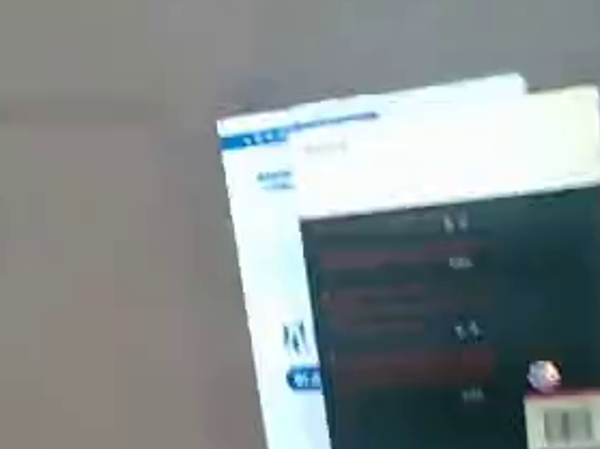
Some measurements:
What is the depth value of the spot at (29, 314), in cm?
About 57.3 cm
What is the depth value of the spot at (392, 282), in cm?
About 46.0 cm
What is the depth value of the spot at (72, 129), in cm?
About 55.1 cm
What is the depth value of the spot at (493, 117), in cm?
About 45.0 cm
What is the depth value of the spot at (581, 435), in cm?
About 45.4 cm
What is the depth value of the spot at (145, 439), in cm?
About 56.6 cm
